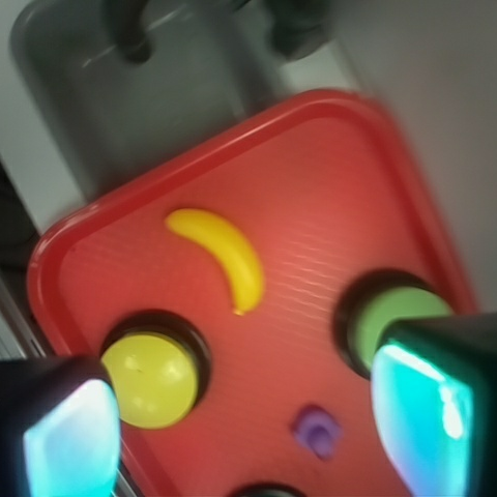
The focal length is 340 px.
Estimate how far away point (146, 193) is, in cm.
24.9
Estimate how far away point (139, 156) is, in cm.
25.5
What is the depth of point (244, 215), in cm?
26.1
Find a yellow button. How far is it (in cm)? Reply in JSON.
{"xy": [151, 380], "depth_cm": 23.1}
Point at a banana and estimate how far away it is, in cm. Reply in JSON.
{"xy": [223, 256], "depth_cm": 24.4}
